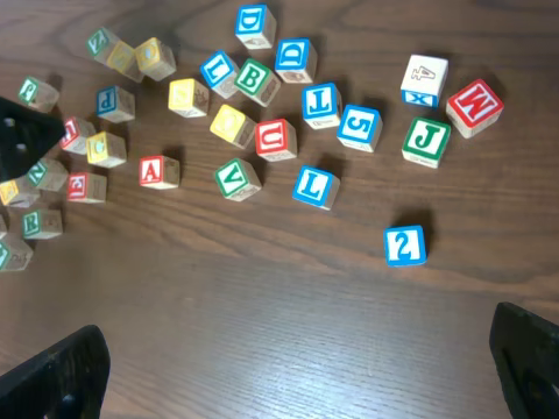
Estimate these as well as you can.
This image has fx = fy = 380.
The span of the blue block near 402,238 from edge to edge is 2.9 centimetres.
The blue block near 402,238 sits 29.8 centimetres from the camera.
